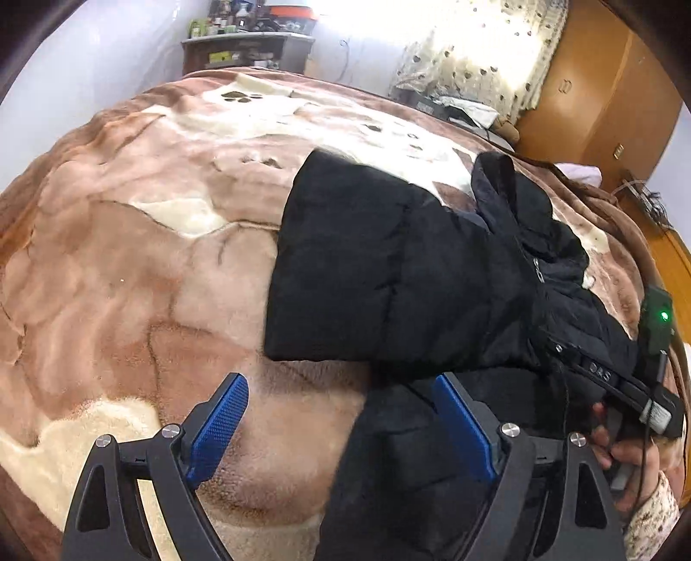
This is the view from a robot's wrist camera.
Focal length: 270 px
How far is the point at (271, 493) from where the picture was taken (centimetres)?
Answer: The camera is 14 cm from the point at (271, 493).
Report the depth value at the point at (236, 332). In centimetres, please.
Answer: 20 cm, roughly.
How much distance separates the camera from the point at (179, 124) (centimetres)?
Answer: Approximately 36 cm.
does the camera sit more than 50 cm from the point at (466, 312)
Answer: no
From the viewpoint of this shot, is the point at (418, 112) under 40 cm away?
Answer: no
